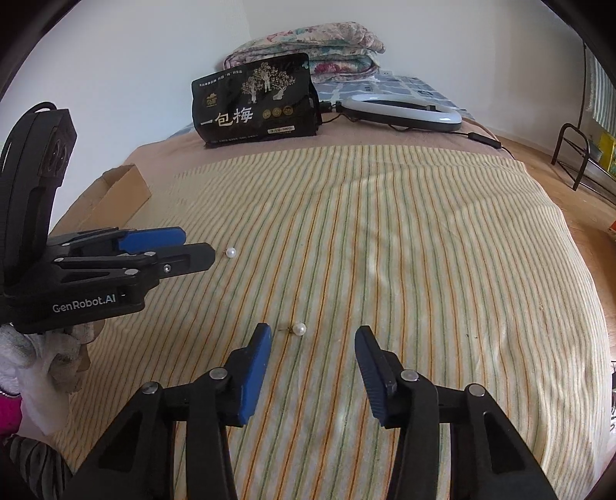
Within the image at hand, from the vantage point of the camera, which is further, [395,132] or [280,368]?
[395,132]

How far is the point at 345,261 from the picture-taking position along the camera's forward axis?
6.95 inches

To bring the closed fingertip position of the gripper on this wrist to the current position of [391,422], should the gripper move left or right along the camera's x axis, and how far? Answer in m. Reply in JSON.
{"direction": "right", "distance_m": 0.025}

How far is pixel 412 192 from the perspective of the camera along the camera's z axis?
0.214 meters

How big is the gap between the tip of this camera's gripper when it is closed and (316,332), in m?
0.018

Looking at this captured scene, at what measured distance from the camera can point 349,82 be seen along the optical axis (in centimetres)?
80.5

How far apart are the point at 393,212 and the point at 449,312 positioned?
10.4cm

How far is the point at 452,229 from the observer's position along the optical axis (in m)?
0.178

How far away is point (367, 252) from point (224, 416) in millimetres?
149

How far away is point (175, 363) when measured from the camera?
0.142 metres

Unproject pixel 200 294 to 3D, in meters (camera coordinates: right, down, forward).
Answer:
(-0.088, 0.022, 0.176)

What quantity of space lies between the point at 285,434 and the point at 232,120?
1.475 ft

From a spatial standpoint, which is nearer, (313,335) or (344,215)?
(313,335)

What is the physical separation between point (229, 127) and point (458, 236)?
0.400m

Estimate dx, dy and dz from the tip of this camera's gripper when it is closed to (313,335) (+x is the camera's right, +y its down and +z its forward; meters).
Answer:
(0.001, 0.007, 0.016)

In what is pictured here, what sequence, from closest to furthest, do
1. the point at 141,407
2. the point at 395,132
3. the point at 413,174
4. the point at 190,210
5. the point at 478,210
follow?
the point at 141,407, the point at 478,210, the point at 413,174, the point at 190,210, the point at 395,132

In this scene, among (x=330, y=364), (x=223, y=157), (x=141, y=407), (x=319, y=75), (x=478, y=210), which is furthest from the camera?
(x=319, y=75)

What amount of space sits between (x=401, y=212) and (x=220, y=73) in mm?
403

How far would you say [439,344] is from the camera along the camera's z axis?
126mm

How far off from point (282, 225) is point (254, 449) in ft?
0.577

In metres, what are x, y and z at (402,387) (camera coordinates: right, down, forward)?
(0.031, 0.040, 0.068)

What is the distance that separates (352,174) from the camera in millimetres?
247

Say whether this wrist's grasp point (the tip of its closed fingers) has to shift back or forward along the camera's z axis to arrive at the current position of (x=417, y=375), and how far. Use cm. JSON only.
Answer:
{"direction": "back", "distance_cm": 5.8}

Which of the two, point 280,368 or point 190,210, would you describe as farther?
point 190,210

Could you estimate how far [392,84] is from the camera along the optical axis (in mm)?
784

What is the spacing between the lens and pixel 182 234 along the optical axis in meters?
0.177

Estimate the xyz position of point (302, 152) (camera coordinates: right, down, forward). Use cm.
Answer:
(-1.0, -15.8, 29.8)
